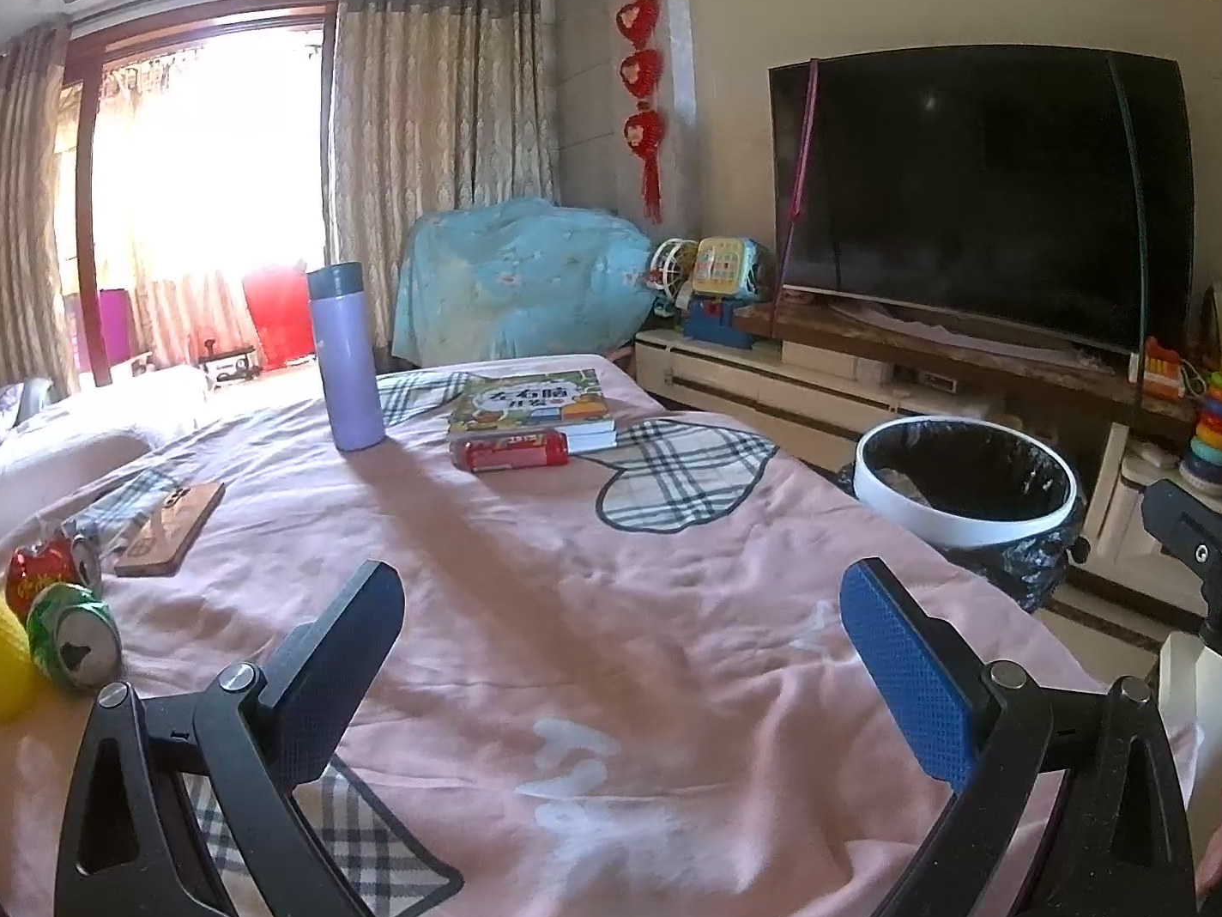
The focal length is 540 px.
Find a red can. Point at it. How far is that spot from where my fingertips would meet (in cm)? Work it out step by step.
Where the fingertips would meet: pixel (620, 540), depth ≈ 13.1 cm
Red can: pixel (536, 448), depth ≈ 46.0 cm
Ahead = object depth − fingertip depth = 46.0 − 13.1 = 32.9 cm
Right of the fingertips ≈ -7.2 cm
Down from the fingertips ≈ 0.7 cm
Straight-line distance = √(ahead² + right² + down²) = √(32.9² + (-7.2)² + 0.7²) = 33.7 cm
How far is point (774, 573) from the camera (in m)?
0.304
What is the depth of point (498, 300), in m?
1.646
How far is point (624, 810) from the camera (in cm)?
16.4
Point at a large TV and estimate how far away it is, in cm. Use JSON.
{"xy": [970, 181], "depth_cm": 92.5}
